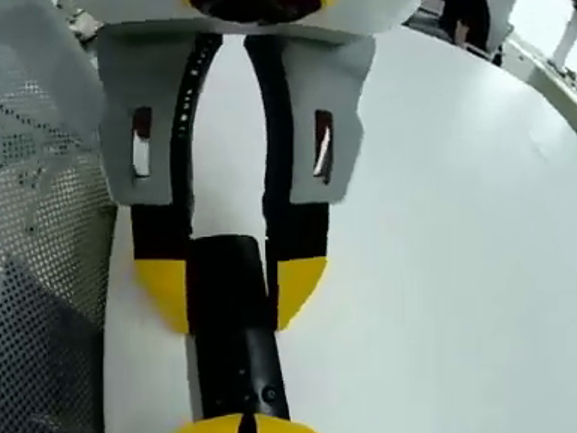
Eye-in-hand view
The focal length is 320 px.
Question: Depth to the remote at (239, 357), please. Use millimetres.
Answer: 131mm.

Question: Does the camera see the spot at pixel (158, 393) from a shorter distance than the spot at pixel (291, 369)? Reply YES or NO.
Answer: YES.

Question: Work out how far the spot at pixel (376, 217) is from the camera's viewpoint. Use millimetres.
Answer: 222mm.

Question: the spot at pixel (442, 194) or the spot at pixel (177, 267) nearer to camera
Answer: The spot at pixel (177, 267).

